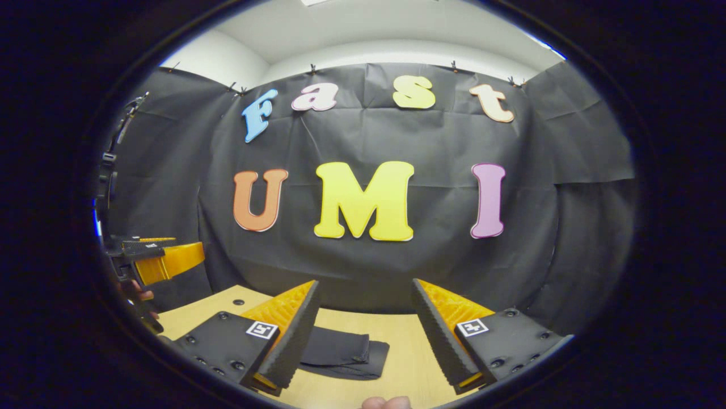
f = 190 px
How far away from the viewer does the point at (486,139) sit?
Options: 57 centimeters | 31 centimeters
57 centimeters
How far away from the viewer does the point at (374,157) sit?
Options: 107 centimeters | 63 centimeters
63 centimeters
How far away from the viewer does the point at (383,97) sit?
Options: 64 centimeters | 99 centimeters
64 centimeters
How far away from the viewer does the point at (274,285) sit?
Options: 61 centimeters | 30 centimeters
61 centimeters
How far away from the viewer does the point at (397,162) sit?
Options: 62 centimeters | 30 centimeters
62 centimeters
